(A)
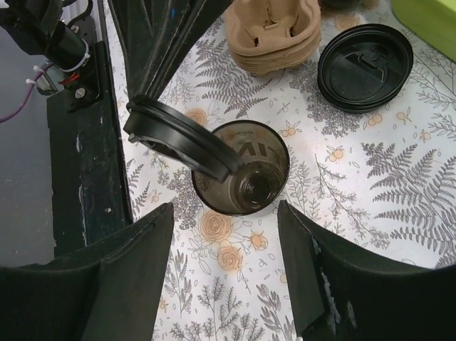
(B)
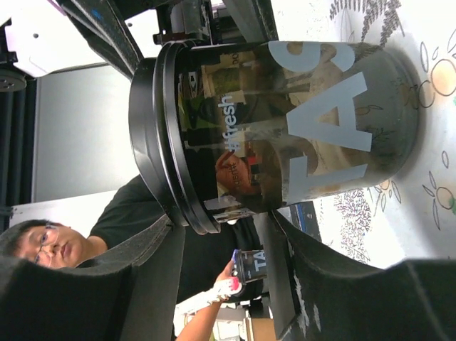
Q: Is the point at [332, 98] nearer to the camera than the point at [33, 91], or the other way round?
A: The point at [332, 98] is in front.
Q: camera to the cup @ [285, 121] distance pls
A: Estimated at 10cm.
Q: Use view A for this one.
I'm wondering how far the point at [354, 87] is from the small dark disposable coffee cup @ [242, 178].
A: It's about 16cm.
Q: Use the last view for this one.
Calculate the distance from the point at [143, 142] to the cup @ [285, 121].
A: That's roughly 5cm.
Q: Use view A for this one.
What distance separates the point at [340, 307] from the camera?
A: It's about 7cm away.
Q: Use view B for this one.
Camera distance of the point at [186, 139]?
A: Somewhere near 10cm.
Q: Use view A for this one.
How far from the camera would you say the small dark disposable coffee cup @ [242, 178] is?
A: The camera is 34cm from the small dark disposable coffee cup @ [242, 178].
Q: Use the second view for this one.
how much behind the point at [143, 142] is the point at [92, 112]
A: 283cm more distance.
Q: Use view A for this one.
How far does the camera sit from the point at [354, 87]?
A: Somewhere near 30cm.
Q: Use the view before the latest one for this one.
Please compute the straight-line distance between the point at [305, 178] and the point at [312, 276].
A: Close to 24cm.
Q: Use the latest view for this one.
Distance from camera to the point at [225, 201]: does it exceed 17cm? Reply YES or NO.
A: NO.
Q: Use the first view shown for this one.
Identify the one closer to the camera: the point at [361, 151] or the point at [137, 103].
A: The point at [137, 103], I think.
